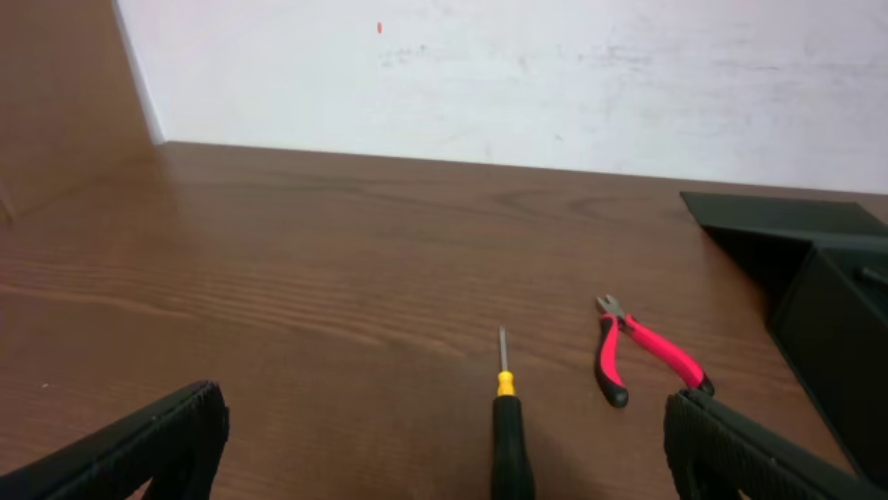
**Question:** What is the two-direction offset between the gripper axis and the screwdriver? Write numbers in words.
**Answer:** Right: four centimetres, then down: fourteen centimetres.

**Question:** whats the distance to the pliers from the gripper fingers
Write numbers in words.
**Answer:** Twenty-nine centimetres.

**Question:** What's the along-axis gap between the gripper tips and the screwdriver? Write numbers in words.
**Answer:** Nine centimetres.

